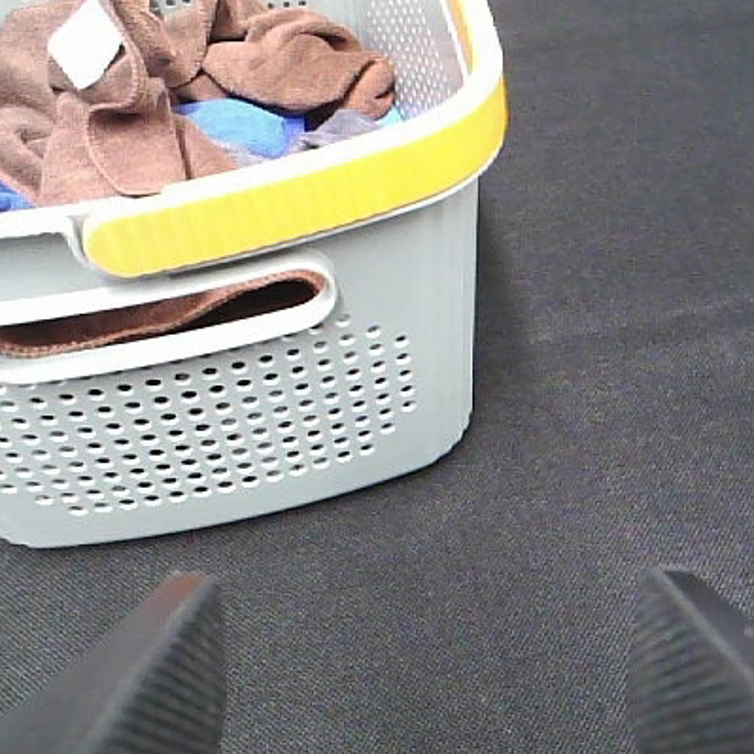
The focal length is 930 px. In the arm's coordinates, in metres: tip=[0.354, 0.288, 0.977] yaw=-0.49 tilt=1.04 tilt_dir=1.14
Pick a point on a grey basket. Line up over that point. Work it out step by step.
Grey basket: at (201, 437)
Where the gripper would land: below the picture
Error right in the picture ≈ -0.098 m
Error up in the picture ≈ 0.162 m
Picture right, in the arm's axes = (cos(yaw), sin(yaw)) = (cos(-0.49), sin(-0.49)) = (0.882, -0.471)
Picture up, in the arm's axes = (-sin(yaw), cos(yaw)) = (0.471, 0.882)
Move = error right × picture right + error up × picture up = -0.098 × (0.882, -0.471) + 0.162 × (0.471, 0.882) = (-0.010, 0.189) m
Goal = tip + move = (0.354, 0.288) + (-0.010, 0.189) = (0.344, 0.477) m
Distance to move = √((-0.010)² + 0.189²) = 0.189 m
Lined up to begin with (within 0.02 m)? 0.189 ≥ 0.02, so no
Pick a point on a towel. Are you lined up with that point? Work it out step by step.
Towel: at (106, 121)
Where the gripper would land: below the picture
Error right in the picture ≈ -0.154 m
Error up in the picture ≈ 0.312 m
Picture right, in the arm's axes = (cos(yaw), sin(yaw)) = (cos(-0.49), sin(-0.49)) = (0.882, -0.471)
Picture up, in the arm's axes = (-sin(yaw), cos(yaw)) = (0.471, 0.882)
Move = error right × picture right + error up × picture up = -0.154 × (0.882, -0.471) + 0.312 × (0.471, 0.882) = (0.011, 0.348) m
Goal = tip + move = (0.354, 0.288) + (0.011, 0.348) = (0.365, 0.636) m
Distance to move = √(0.011² + 0.348²) = 0.348 m
Lined up (within 0.02 m)? 0.348 ≥ 0.02, so no
